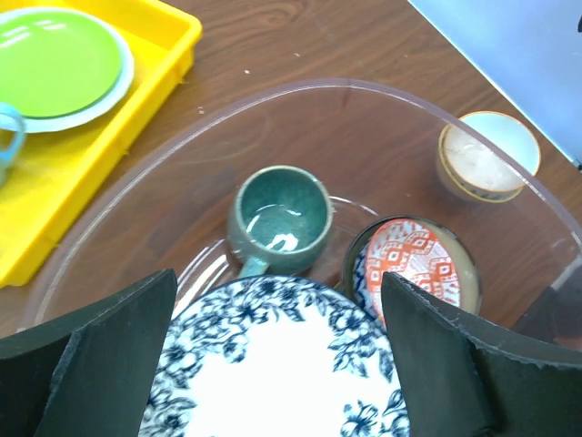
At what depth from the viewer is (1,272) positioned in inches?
11.49

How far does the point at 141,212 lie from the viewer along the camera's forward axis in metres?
0.27

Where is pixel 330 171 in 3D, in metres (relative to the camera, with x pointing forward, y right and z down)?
(0.463, 0.044, -0.065)

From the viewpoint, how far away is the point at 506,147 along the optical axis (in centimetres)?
45.3

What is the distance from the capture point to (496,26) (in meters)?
0.59

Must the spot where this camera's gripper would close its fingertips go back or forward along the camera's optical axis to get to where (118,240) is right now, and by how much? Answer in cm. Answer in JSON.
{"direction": "forward", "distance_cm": 11.1}

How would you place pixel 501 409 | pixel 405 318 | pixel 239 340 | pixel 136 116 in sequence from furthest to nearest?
pixel 136 116 → pixel 239 340 → pixel 405 318 → pixel 501 409

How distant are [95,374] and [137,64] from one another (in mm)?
477

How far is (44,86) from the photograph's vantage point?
0.39 meters

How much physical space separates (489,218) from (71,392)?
0.51 meters

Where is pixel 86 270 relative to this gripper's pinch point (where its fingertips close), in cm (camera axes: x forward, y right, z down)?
(9.0, -13.4, 0.9)

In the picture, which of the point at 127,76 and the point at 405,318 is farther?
the point at 127,76

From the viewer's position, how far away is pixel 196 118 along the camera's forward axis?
0.46 m

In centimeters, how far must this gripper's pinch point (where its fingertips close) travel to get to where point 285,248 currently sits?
24.8

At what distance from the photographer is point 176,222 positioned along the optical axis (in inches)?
12.69

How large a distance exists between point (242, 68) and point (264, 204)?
0.22m

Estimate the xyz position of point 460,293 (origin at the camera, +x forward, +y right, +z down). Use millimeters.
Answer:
(339, 158, 69)

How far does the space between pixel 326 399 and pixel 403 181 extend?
299mm

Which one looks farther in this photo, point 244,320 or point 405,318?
point 244,320

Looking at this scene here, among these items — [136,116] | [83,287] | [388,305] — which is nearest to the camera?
[388,305]

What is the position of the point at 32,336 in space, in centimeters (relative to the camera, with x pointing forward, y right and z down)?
(8.0, -6.1, 2.6)

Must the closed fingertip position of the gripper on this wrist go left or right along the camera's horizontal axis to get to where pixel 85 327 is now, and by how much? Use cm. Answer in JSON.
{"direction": "left", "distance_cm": 4.4}

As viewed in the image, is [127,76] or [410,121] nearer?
[410,121]

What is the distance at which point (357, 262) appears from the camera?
0.31m

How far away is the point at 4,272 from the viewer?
0.962 feet

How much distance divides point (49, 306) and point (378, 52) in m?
0.55

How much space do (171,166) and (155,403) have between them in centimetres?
18.5
